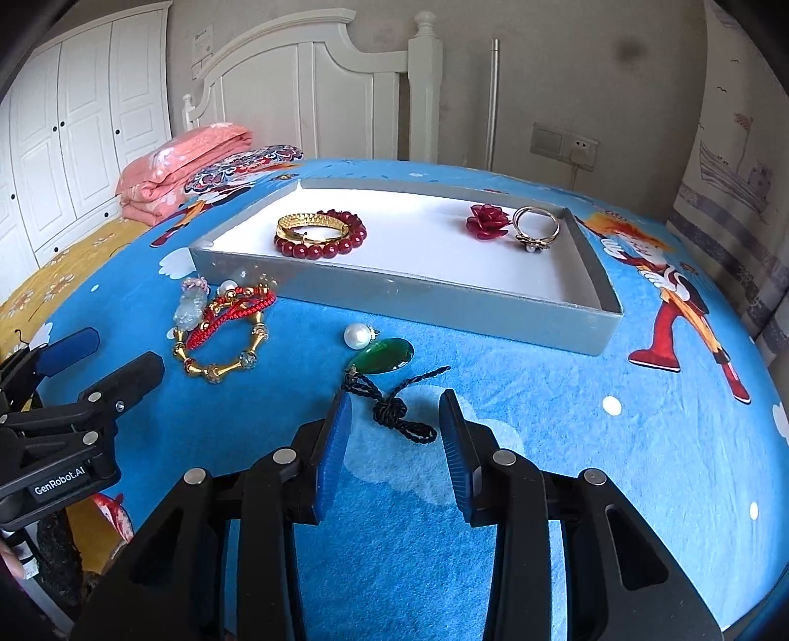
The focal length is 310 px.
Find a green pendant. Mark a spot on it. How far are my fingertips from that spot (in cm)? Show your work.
Where the fingertips would meet: pixel (399, 409), depth ≈ 12.9 cm
Green pendant: pixel (387, 354), depth ≈ 15.2 cm
Forward = object depth - fingertip depth = 15.2 - 12.9 = 2.3 cm
Right of the fingertips ≈ -0.6 cm
Down from the fingertips ≈ -2.2 cm
Total distance = sqrt(forward^2 + right^2 + down^2) = sqrt(2.3^2 + (-0.6)^2 + (-2.2)^2) = 3.2 cm
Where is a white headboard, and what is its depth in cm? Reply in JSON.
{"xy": [294, 79], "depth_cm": 78.3}
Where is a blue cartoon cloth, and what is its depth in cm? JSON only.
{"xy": [571, 408], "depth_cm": 13.0}
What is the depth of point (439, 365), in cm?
15.2
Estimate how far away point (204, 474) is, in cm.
6.3
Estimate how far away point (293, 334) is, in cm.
16.9
